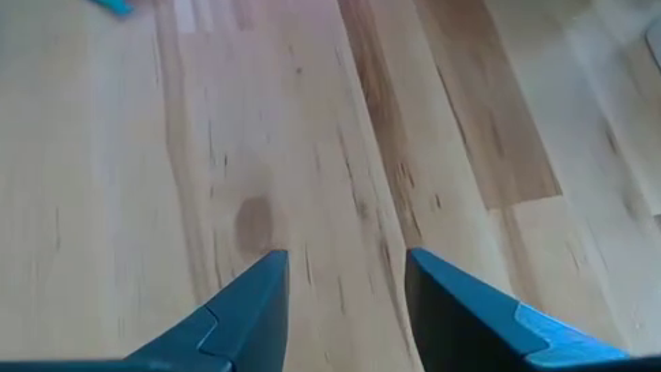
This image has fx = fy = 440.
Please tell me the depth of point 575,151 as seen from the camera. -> Estimated at 9.4 inches.
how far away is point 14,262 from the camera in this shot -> 6.8 inches.
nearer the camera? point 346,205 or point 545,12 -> Point 346,205 is in front.
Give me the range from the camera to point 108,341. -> It's about 6.6 inches away.
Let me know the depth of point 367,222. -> That's 8.0 inches.
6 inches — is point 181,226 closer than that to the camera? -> No
